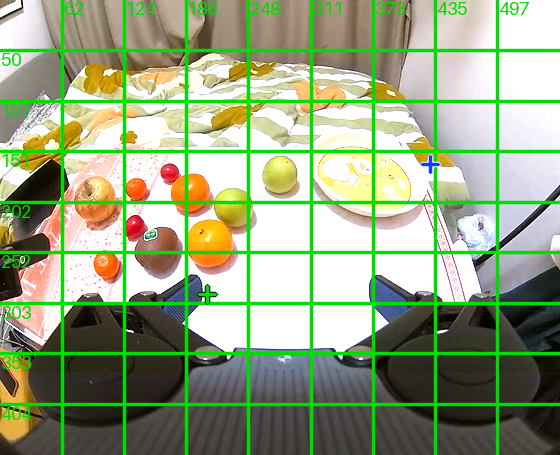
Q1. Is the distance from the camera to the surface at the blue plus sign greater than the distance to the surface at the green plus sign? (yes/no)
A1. yes

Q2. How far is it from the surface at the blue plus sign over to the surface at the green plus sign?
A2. 60.0 centimeters

